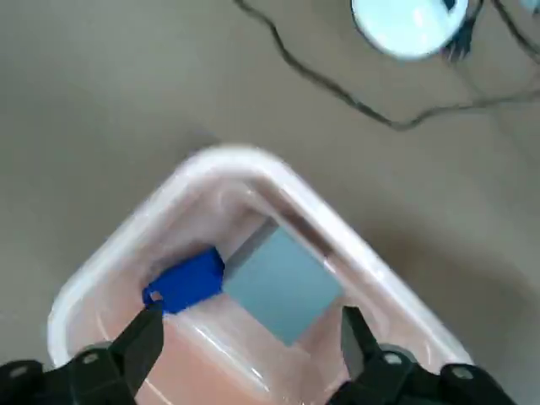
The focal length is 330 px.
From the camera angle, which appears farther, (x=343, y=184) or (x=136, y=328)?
(x=343, y=184)

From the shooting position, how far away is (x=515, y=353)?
44.1 cm

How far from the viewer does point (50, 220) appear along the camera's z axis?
37.5 centimetres

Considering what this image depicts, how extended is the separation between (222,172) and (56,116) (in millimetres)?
248

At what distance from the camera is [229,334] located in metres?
0.398

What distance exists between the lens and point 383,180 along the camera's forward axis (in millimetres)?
404

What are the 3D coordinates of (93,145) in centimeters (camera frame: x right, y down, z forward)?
(-20.4, -7.1, 37.2)

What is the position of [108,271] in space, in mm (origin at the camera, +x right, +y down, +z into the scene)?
(-125, 49, 249)

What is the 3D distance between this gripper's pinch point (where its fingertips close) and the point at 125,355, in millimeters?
63

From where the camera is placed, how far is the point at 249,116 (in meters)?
0.383

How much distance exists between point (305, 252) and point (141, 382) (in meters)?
0.214

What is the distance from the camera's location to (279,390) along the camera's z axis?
0.409m

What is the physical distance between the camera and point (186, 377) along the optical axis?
0.343 m

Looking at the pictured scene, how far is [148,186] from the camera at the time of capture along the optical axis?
1.247 ft

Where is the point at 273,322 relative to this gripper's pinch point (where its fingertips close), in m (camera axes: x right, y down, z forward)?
(0.011, 0.065, 0.170)

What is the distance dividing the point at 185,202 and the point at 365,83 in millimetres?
263

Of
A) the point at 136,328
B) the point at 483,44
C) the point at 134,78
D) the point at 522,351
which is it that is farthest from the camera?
the point at 522,351

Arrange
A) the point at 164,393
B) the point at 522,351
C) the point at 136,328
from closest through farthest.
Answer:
the point at 136,328
the point at 164,393
the point at 522,351

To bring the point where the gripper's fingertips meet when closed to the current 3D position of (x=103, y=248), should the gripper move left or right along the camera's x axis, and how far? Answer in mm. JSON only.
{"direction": "left", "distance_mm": 120}

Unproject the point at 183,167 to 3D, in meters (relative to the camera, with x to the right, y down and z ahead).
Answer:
(-0.067, -0.030, 0.249)

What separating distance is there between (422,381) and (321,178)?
31.5 cm

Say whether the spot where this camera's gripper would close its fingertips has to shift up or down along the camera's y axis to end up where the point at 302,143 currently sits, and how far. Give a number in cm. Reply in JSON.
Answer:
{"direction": "up", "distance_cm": 12.6}

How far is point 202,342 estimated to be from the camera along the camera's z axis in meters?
0.391

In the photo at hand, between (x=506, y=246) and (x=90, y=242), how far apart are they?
0.523 meters

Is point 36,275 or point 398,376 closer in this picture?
point 398,376

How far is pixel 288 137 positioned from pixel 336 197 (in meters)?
0.092
